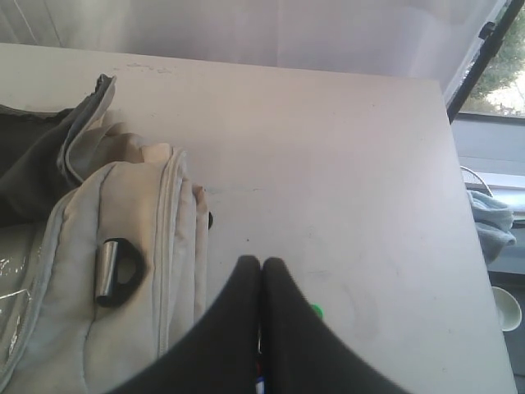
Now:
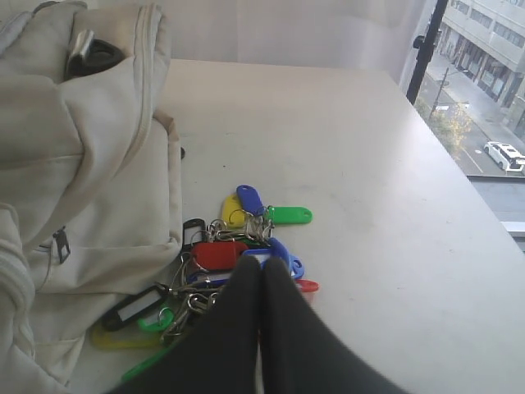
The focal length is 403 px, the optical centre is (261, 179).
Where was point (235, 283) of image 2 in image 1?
on the gripper
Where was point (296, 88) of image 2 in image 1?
[332, 113]
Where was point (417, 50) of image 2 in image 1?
[482, 41]
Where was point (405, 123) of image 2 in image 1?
[440, 177]
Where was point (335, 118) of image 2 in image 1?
[366, 167]
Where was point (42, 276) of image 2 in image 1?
out of view
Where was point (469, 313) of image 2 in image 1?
out of view
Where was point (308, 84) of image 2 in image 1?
[346, 107]
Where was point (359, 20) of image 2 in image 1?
[417, 15]
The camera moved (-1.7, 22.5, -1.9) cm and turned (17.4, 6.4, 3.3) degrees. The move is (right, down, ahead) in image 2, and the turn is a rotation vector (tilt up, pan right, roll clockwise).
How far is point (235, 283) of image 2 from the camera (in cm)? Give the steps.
In image 1: it moves with the camera, so can't triangulate
Estimated depth ≈ 9.7 cm
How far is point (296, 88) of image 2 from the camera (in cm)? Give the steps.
In image 1: (332, 113)
Lens distortion: small
With the camera's turn undone = (332, 113) rotated by (-17.4, -6.4, -3.3) degrees = (285, 234)
Shift in y = 234 - 88 = 146 px
Pixels from centre = 234 - 179 = 55 px
Depth = (focal length * move down - pixels from centre * move ahead) / shift = (403 * 22.5 - 55 * (-1.9)) / 146 = (9067.5 - (-104.5)) / 146 = 9172 / 146 = 62.8 cm
